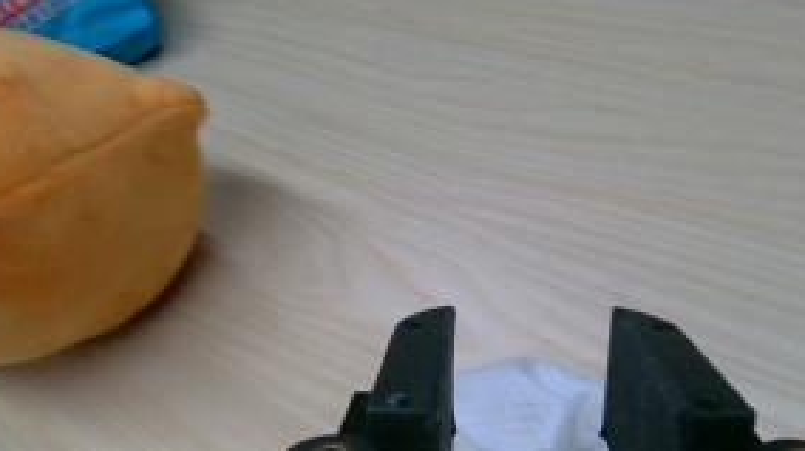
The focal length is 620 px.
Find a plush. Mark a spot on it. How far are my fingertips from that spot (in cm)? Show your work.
Where the fingertips would meet: at (518, 348), depth ≈ 11.2 cm
Plush: at (38, 163), depth ≈ 17.6 cm
Forward = object depth − fingertip depth = 17.6 − 11.2 = 6.4 cm
Right of the fingertips ≈ -13.3 cm
Down from the fingertips ≈ -4.9 cm
Distance = √(forward² + right² + down²) = √(6.4² + (-13.3)² + (-4.9)²) = 15.6 cm
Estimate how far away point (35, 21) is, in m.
0.35
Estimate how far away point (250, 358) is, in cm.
22.0
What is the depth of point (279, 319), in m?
0.23
